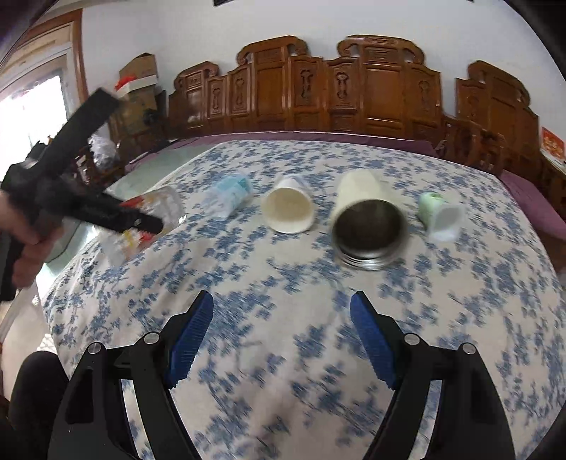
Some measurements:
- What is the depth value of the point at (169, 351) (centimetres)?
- 6.6 centimetres
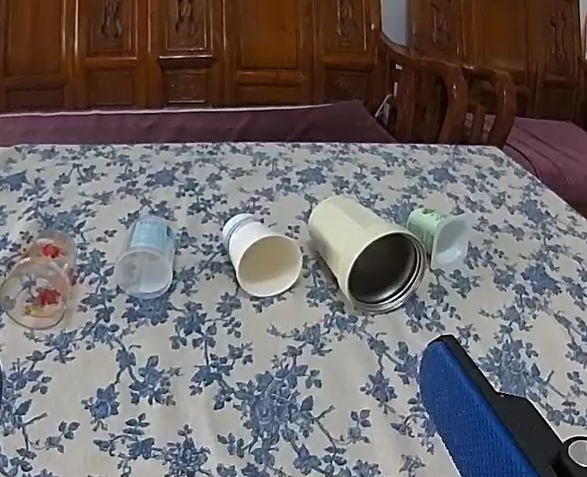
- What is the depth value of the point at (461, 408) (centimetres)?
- 10.2 centimetres
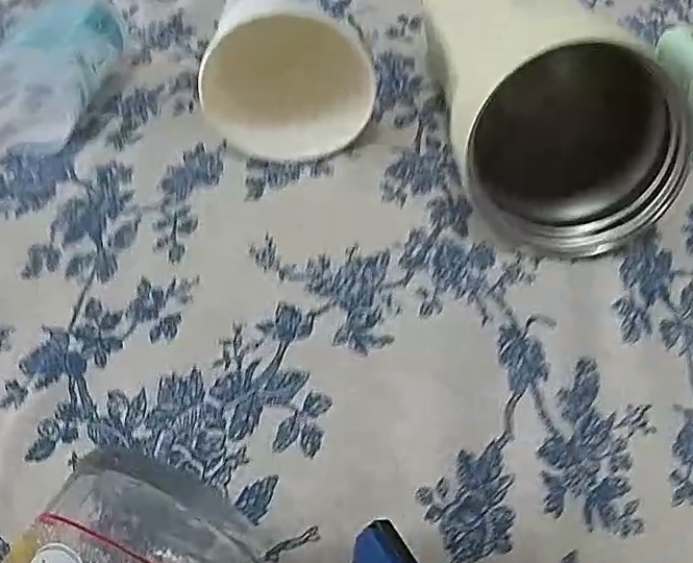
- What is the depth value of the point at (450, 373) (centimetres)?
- 21.1 centimetres
